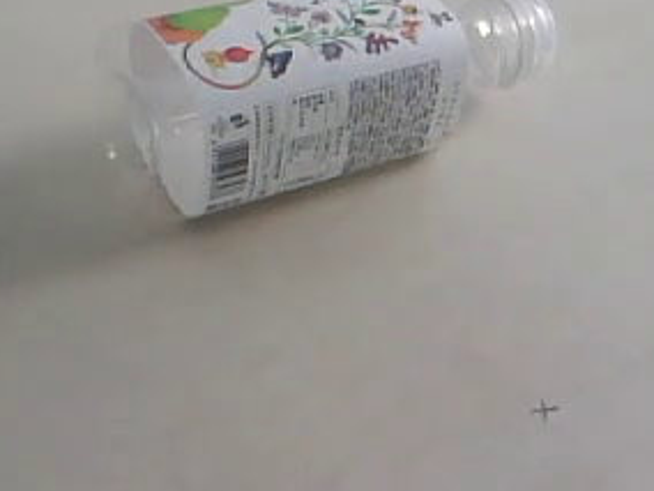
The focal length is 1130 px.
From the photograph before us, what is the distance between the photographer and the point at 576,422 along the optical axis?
379mm

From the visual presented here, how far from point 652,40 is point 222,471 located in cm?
31.6

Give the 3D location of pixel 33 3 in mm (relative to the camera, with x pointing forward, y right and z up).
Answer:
(509, -128, 105)

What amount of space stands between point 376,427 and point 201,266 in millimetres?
90

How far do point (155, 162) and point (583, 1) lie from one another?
0.831 feet

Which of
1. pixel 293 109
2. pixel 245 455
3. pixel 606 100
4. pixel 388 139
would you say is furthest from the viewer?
pixel 606 100

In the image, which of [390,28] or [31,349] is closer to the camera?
[31,349]

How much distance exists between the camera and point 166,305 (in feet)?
1.298

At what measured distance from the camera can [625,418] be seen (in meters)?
0.381

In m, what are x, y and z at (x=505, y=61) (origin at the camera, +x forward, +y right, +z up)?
(0.459, 0.072, 0.074)

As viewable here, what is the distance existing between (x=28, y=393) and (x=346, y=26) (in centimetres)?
16.8

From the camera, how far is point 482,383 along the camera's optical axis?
385mm

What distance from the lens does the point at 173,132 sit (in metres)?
0.387

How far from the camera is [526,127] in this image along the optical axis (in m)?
0.485

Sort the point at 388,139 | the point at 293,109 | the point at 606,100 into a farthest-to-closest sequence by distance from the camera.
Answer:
the point at 606,100 > the point at 388,139 > the point at 293,109

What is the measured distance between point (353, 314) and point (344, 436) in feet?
0.173

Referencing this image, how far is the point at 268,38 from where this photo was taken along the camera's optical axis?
1.312 ft

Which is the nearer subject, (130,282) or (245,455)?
(245,455)

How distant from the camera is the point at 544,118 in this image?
0.492m

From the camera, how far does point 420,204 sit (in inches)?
17.52

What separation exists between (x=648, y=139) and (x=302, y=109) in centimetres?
17.5

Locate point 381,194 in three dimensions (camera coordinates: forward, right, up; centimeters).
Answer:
(44.7, 2.1, 2.0)

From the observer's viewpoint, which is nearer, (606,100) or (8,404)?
(8,404)
